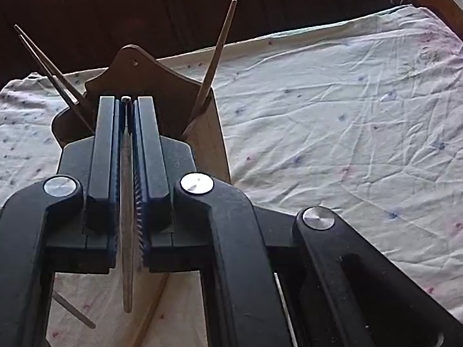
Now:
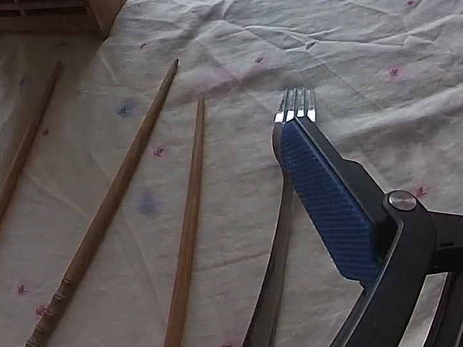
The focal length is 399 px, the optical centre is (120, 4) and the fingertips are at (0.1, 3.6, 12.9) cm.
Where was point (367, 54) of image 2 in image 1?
[415, 274]
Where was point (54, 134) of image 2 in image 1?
[168, 319]
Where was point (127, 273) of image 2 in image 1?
out of view
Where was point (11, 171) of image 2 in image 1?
[132, 344]
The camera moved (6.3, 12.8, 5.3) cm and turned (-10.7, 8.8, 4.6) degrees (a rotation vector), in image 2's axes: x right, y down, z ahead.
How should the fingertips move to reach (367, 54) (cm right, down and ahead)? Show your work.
Match in image 1: (415, 274)
Lens distortion: too large to triangulate
Depth by eye ≈ 22.2 cm
Right of the camera ≈ 16.1 cm
Down from the camera ≈ 3.3 cm
Offset = (right, down, depth) − fingertips = (16.1, 3.3, 22.2) − (0.1, 3.6, 12.9) = (16.0, -0.3, 9.3) cm
If I closed now, would that point be between the fingertips? no
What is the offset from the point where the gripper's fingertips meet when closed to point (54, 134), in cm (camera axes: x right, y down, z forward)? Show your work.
Match in image 1: (168, 319)
Lens distortion: too large to triangulate
Depth by eye ≈ 26.4 cm
Right of the camera ≈ -4.6 cm
Down from the camera ≈ 9.0 cm
Offset = (right, down, depth) − fingertips = (-4.6, 9.0, 26.4) − (0.1, 3.6, 12.9) = (-4.7, 5.4, 13.5) cm
If I closed now, would that point be between the fingertips? no
